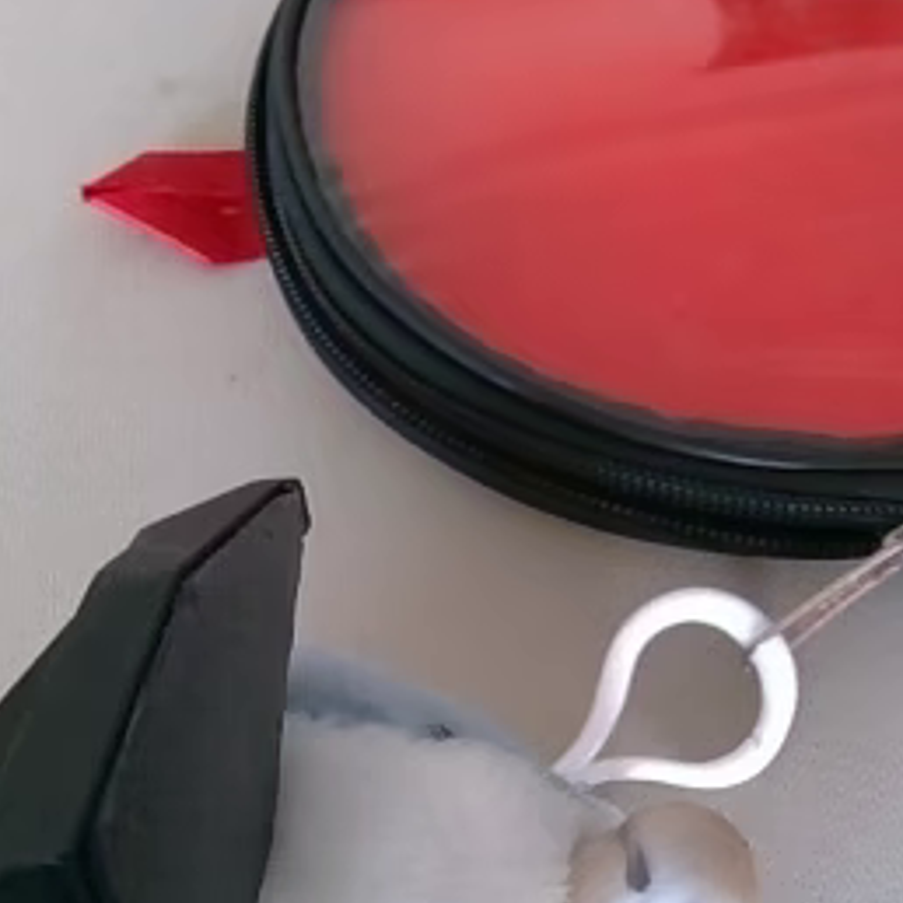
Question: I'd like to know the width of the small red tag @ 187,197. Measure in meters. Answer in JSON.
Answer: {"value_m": 0.024}

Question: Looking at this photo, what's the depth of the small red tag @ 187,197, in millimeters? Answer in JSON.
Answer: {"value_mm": 227}

